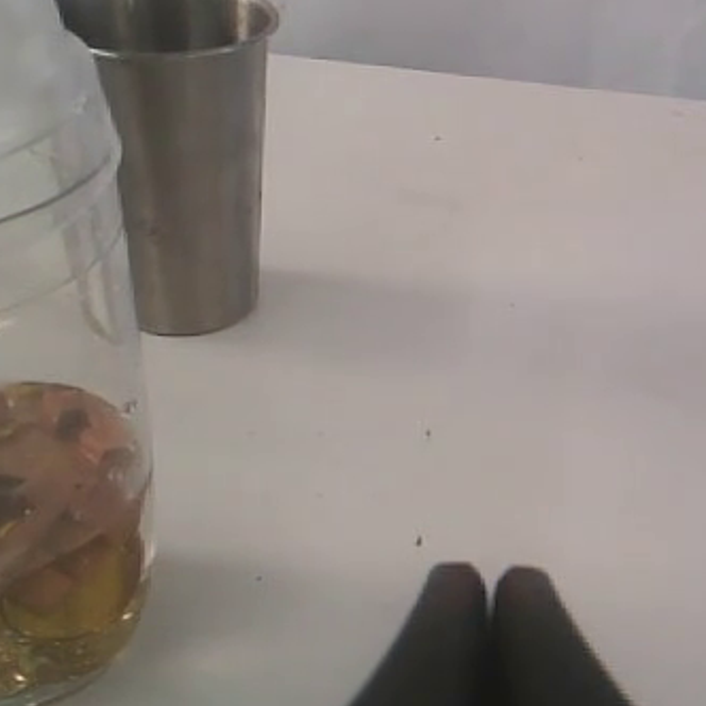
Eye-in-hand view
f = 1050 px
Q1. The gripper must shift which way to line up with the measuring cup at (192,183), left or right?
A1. left

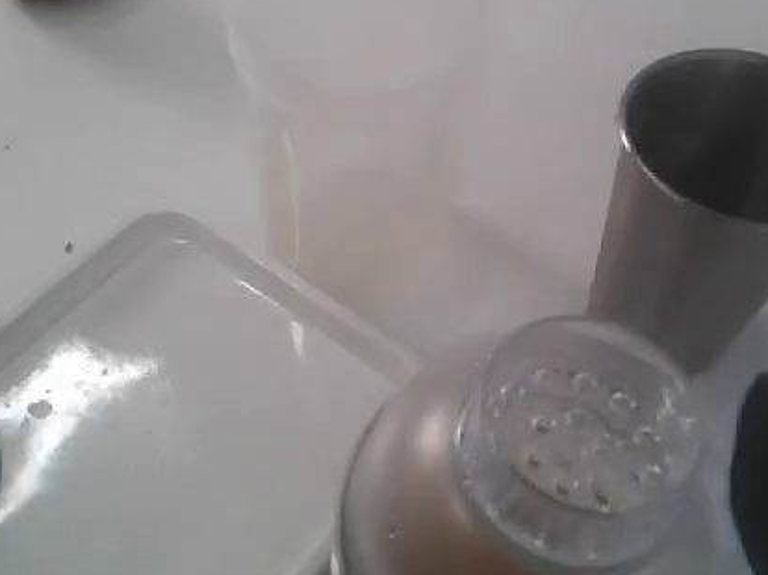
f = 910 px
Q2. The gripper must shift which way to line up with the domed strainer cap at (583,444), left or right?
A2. right

